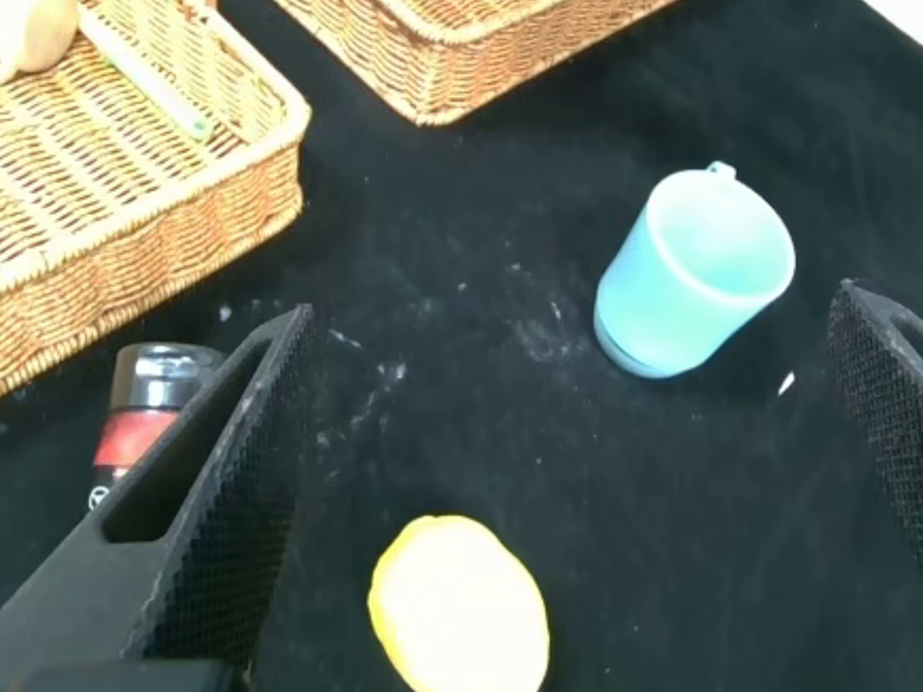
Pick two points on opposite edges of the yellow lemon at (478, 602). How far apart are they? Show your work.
Physical span ≈ 5.9 cm
Edge pixels: (403, 678), (520, 561)
Apparent span = √((520 - 403)² + (678 - 561)²) = 165 px
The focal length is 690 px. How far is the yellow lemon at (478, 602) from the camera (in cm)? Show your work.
Distance = focal length · physical span / apparent span = 690 · 5.9 / 165 = 24.7 cm
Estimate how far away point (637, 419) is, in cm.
37.5
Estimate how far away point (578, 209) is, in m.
0.45
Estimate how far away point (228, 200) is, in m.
0.32
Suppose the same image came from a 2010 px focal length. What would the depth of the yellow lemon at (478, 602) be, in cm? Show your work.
Distance = focal length · physical span / apparent span = 2010 · 5.9 / 165 = 71.9 cm
